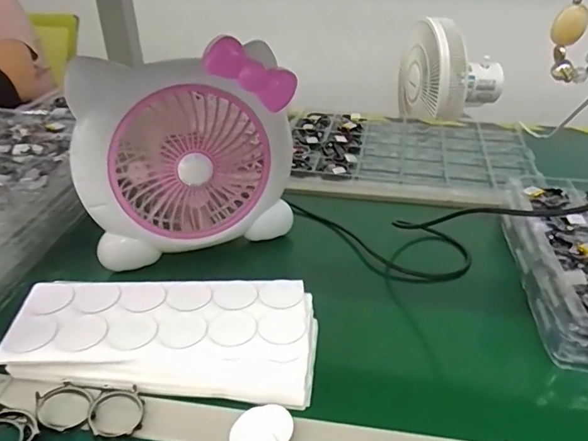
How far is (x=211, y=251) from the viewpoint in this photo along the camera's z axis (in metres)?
0.634

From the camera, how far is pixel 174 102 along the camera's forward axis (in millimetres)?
560

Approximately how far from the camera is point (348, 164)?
0.838 metres

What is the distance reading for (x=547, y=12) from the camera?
105.1 cm

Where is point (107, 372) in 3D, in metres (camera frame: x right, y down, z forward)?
(-0.170, 0.139, 0.444)

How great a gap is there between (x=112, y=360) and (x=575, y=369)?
0.449 meters

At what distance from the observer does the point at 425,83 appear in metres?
1.177

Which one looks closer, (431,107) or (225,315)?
(225,315)

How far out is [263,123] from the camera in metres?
0.590

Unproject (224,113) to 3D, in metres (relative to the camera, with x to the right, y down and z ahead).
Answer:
(-0.082, -0.125, 0.569)

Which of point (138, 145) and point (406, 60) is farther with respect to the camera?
point (406, 60)

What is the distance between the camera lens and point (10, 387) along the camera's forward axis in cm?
46.1

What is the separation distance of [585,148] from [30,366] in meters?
0.948

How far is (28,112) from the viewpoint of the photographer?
31.78 inches

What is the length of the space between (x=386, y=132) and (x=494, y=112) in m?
0.408

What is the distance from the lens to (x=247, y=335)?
456 mm

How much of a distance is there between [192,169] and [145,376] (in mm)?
234

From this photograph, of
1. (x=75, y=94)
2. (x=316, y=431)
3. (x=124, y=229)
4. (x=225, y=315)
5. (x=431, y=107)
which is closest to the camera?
(x=316, y=431)

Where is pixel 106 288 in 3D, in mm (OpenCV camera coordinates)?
(-195, 70, 506)

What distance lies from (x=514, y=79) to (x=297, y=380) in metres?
1.005

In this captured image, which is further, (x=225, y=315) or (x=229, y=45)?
(x=229, y=45)

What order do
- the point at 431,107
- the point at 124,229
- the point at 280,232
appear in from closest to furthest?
the point at 124,229 → the point at 280,232 → the point at 431,107

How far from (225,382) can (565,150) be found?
2.542 ft
